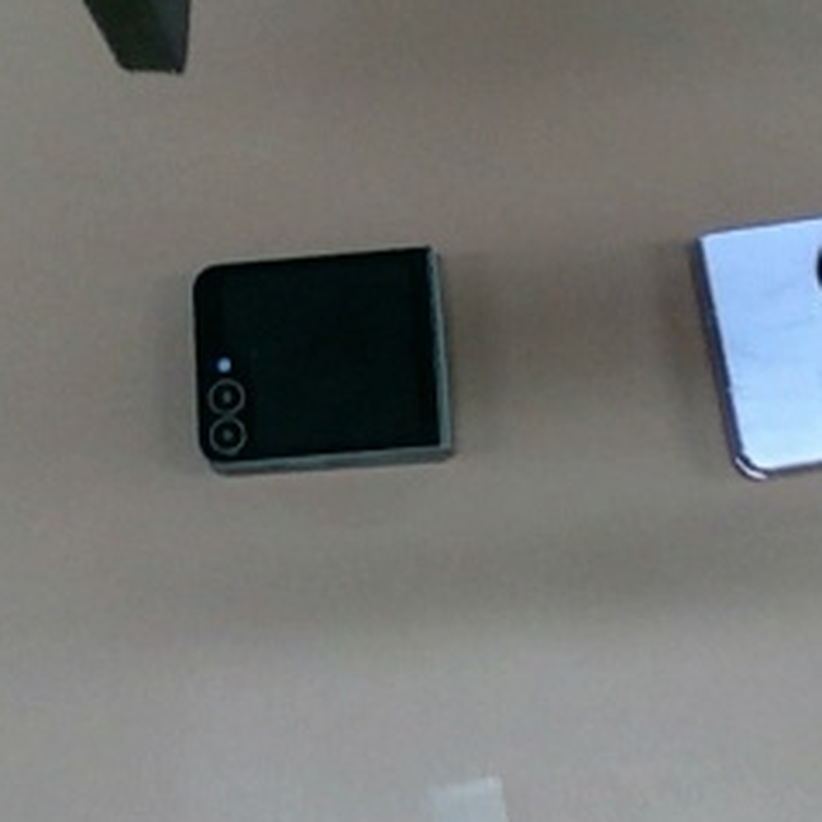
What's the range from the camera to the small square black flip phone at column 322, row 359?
approx. 44.2 centimetres
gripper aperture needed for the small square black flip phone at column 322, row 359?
approx. 8.3 centimetres
